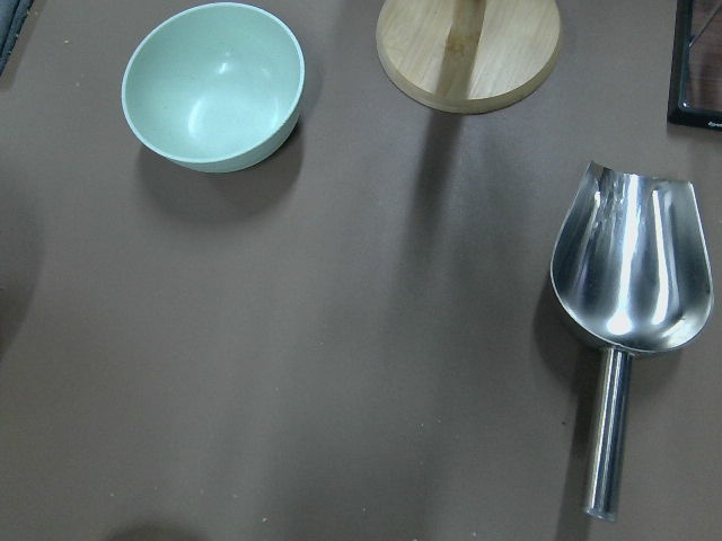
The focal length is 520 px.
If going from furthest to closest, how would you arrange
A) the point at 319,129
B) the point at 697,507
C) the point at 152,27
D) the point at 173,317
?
the point at 152,27 → the point at 319,129 → the point at 173,317 → the point at 697,507

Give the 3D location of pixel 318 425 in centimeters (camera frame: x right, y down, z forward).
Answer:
(-3.0, 10.6, 35.2)

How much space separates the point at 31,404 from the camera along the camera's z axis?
37.3 centimetres

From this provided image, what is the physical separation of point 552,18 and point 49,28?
1.451 feet

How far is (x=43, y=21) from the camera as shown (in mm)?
477

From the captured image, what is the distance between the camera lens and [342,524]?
33.2 centimetres

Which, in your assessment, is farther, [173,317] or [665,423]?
[173,317]

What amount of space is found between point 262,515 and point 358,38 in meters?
0.375

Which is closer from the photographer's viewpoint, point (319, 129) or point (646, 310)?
point (646, 310)

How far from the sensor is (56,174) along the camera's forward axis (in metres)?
0.428

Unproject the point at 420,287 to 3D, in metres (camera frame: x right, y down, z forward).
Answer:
(0.041, 0.014, 0.373)

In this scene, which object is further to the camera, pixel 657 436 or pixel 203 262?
pixel 203 262

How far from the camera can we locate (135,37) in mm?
463

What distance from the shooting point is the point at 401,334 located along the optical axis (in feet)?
1.197

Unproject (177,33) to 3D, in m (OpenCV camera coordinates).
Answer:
(-0.142, -0.181, 0.399)

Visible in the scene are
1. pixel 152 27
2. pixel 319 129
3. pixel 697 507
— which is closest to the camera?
pixel 697 507

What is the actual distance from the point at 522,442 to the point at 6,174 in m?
0.453

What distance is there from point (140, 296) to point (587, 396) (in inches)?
12.71

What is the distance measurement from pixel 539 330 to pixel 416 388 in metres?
0.093

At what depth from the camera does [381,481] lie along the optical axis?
33.8cm

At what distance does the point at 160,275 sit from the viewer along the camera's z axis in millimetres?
393

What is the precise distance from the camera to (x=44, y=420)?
368mm

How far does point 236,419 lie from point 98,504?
106mm
